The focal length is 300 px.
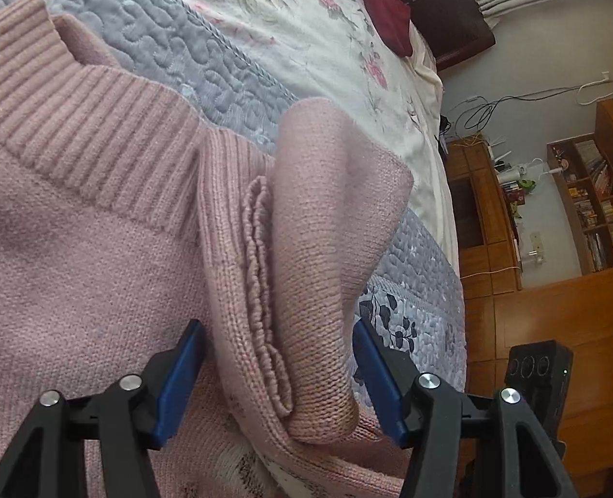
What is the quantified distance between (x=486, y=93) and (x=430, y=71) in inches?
37.63

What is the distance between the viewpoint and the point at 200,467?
11.9cm

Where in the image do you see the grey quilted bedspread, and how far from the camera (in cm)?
(143, 29), 15.3 cm

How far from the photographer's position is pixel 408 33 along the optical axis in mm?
857

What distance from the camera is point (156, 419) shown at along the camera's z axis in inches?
2.37

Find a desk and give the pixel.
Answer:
(568, 313)

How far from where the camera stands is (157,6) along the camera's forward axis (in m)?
0.16

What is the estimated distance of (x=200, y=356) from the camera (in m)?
0.10

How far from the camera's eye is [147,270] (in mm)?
115

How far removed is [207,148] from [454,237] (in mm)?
882

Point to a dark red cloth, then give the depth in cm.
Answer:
[385,14], 74.8 cm

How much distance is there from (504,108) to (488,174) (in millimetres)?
513

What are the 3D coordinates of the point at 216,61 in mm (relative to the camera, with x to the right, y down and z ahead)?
(-77, -169, 220)

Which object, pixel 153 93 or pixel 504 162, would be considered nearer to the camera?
pixel 153 93

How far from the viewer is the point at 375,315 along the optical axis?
1.076 ft

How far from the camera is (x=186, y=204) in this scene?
13.2cm

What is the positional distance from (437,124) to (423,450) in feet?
4.27

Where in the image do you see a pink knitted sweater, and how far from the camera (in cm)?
(37, 232), 8.1 cm

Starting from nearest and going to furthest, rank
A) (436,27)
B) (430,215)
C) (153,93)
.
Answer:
(153,93), (430,215), (436,27)

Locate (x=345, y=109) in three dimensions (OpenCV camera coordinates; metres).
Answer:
(0.060, -0.199, 0.392)

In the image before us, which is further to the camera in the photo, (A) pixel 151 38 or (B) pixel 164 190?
(A) pixel 151 38
